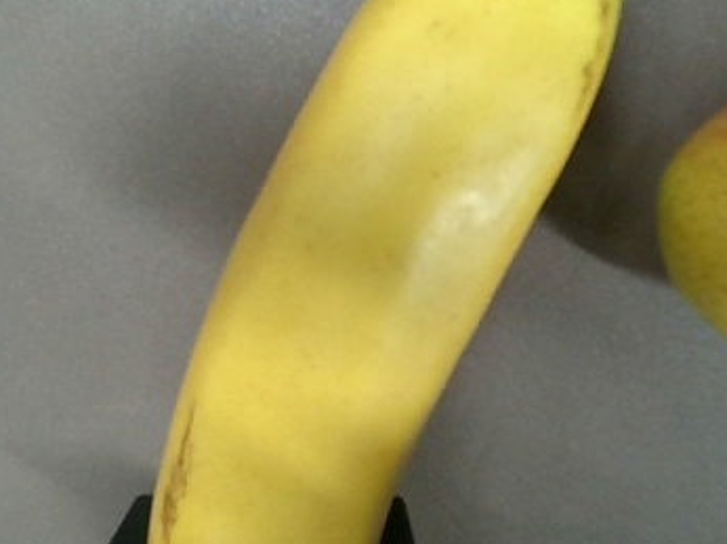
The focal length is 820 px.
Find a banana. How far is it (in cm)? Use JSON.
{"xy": [425, 150], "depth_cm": 9.9}
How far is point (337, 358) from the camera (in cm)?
10.5
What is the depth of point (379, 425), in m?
0.108
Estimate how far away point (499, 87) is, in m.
0.097
